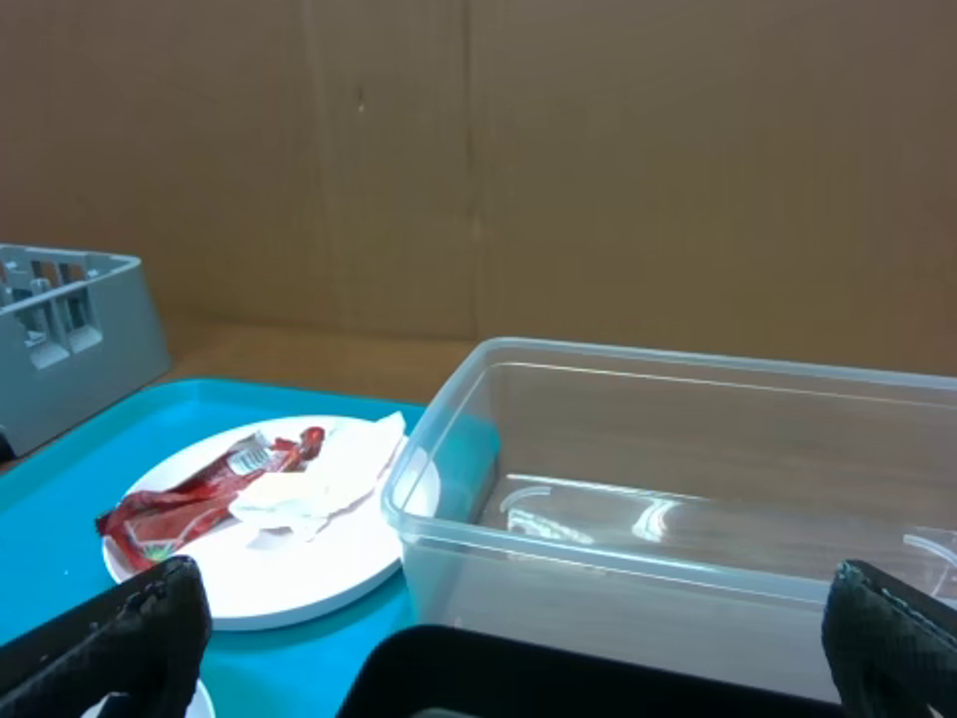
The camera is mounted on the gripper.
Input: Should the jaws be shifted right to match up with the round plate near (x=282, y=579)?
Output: No.
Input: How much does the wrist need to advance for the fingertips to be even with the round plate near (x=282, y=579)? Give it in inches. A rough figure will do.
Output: 8
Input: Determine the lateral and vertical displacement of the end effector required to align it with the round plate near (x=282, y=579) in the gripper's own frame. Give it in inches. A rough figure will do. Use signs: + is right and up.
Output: [-5, -7]
